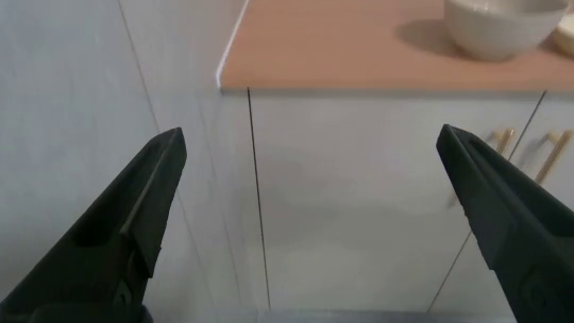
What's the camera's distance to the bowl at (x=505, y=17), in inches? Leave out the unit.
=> 15
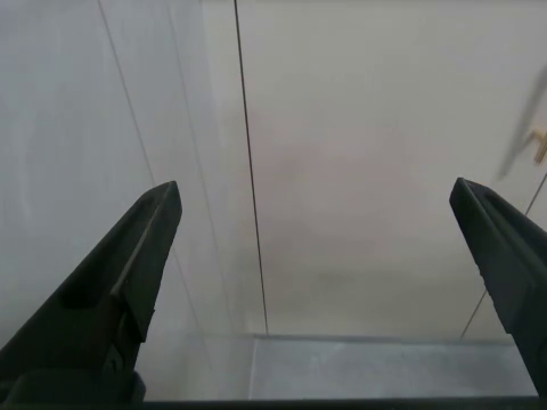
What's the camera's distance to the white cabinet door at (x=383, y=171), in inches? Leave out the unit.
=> 19
